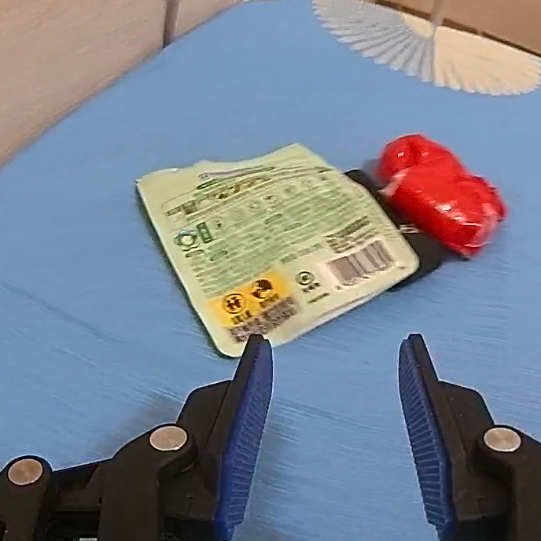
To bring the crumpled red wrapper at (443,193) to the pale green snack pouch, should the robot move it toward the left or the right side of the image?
Left

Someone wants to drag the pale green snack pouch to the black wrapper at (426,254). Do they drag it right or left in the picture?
Right

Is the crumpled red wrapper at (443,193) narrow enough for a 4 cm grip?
No

